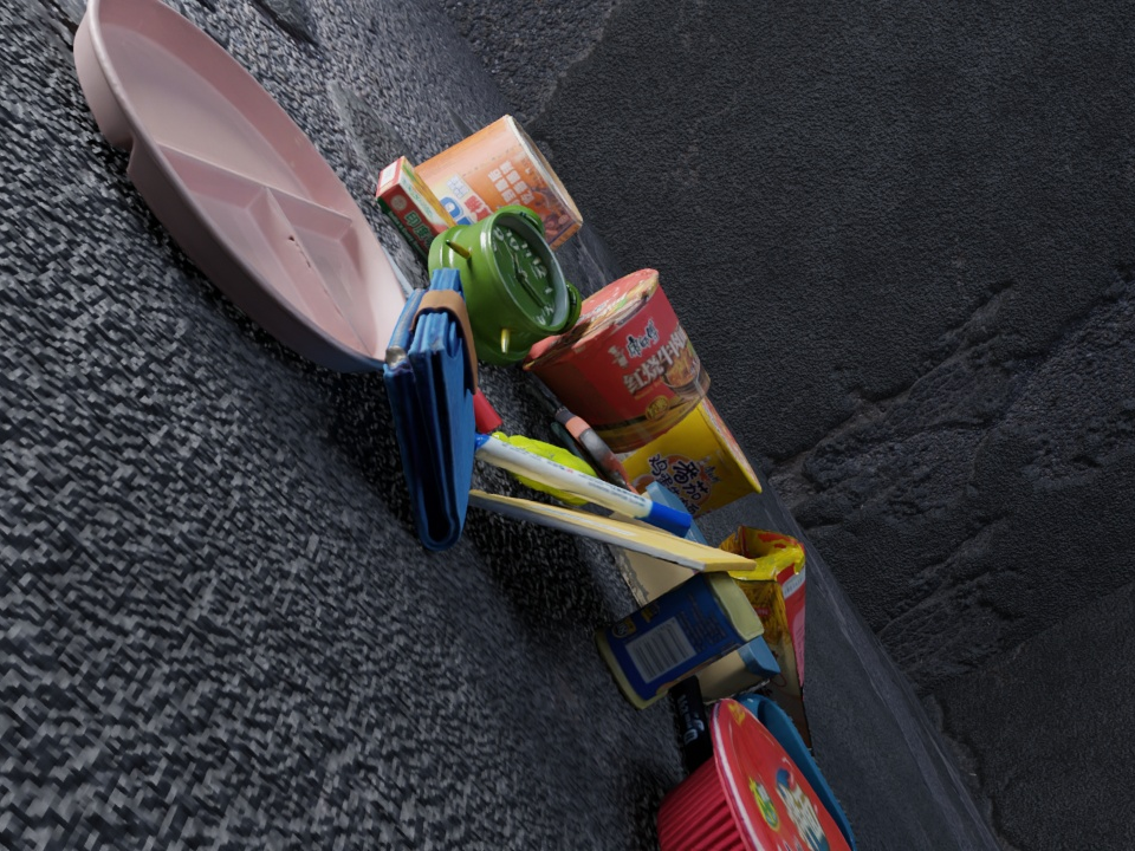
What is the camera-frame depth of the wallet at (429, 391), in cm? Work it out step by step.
Edges: (413, 293), (452, 546)
Physical span parallel to the image plane ≈ 13.1 cm
Apparent span = sqrt((452 - 413)^2 + (546 - 293)^2) = 256 px
Focal length ≈ 1080 px
Distance from the camera = focal length * physical span / apparent span = 1080 * 13.1 / 256 = 55.3 cm
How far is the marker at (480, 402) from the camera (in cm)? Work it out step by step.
Edges: (386, 250), (493, 431)
Physical span parallel to the image plane ≈ 13.8 cm
Apparent span = sqrt((493 - 386)^2 + (431 - 250)^2) = 210 px
Distance from the camera = focal length * physical span / apparent span = 1080 * 13.8 / 210 = 71.0 cm
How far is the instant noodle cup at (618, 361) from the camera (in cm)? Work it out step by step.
Edges: (538, 379), (657, 271)
Physical span parallel to the image plane ≈ 13.6 cm
Apparent span = sqrt((657 - 538)^2 + (379 - 271)^2) = 161 px
Distance from the camera = focal length * physical span / apparent span = 1080 * 13.6 / 161 = 91.2 cm
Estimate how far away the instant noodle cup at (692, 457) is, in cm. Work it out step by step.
Edges: (633, 486), (727, 425)
Physical span parallel to the image plane ≈ 11.0 cm
Apparent span = sqrt((727 - 633)^2 + (486 - 425)^2) = 112 px
Distance from the camera = focal length * physical span / apparent span = 1080 * 11.0 / 112 = 106.1 cm
